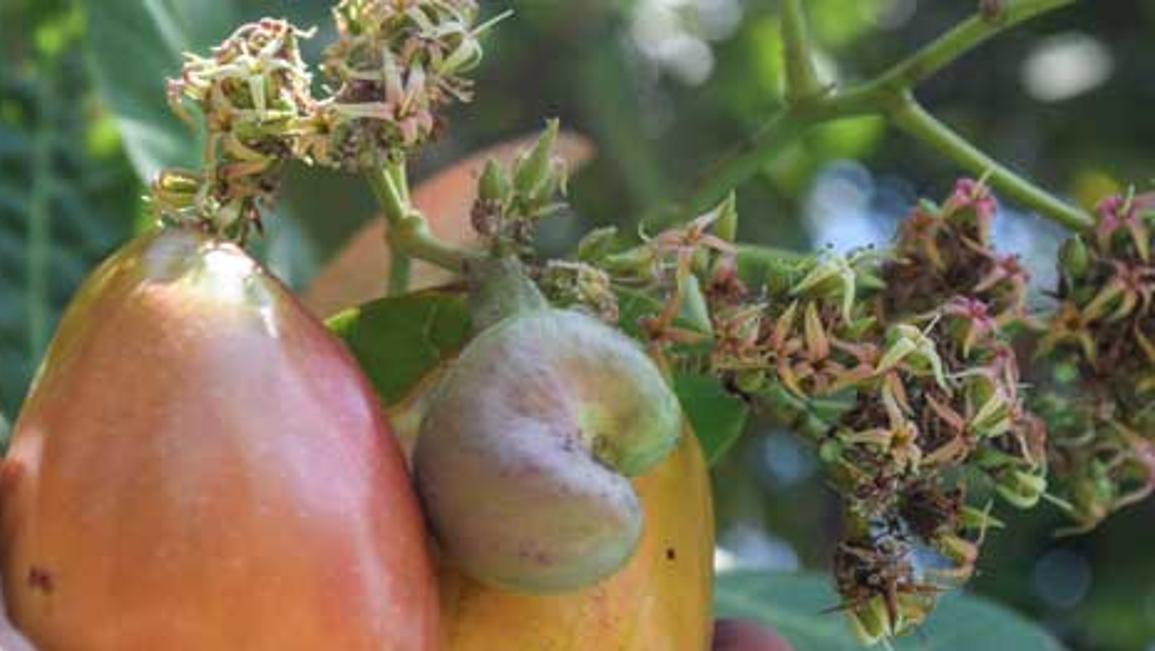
The dried flower cluster seen at (873, 381) is approximately 3.7 cm in width.
The picture puts the dried flower cluster seen at (873, 381) at a depth of 38.2 cm.
The orange cashew apple seen at (217, 515) is at a depth of 34.9 cm.
